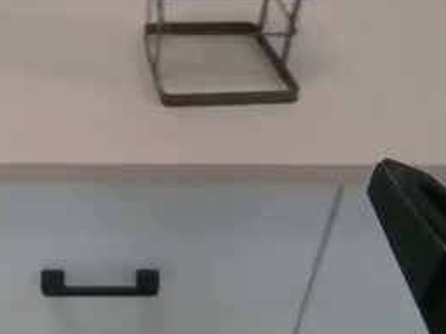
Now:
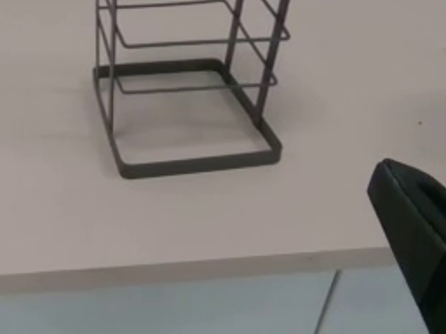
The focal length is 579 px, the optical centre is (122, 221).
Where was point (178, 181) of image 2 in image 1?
[210, 110]
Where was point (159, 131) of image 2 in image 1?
[197, 73]
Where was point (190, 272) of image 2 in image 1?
[213, 174]
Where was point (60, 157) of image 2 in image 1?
[112, 88]
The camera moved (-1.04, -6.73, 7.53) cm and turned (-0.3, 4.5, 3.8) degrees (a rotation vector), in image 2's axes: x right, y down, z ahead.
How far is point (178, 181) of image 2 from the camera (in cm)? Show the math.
In image 1: (210, 110)
Lens distortion: small
With the camera's turn undone = (210, 110) rotated by (0.3, -4.5, -3.8) degrees = (156, 104)
Shift in y = 104 - 181 = -77 px
Pixels from centre = 104 - 221 = -117 px
Depth = (focal length * move down - pixels from centre * move ahead) / shift = (579 * (-6.73) - (-117) * 7.53) / (-77) = (-3896.67 - (-881.01)) / (-77) = -3015.66 / (-77) = 39.2 cm
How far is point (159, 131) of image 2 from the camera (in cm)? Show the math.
In image 1: (197, 73)
Lens distortion: small
With the camera's turn undone = (197, 73) rotated by (0.3, -4.5, -3.8) degrees = (141, 68)
Shift in y = 68 - 131 = -63 px
Pixels from centre = 68 - 221 = -153 px
Depth = (focal length * move down - pixels from centre * move ahead) / shift = (579 * (-6.73) - (-153) * 7.53) / (-63) = (-3896.67 - (-1152.09)) / (-63) = -2744.58 / (-63) = 43.6 cm
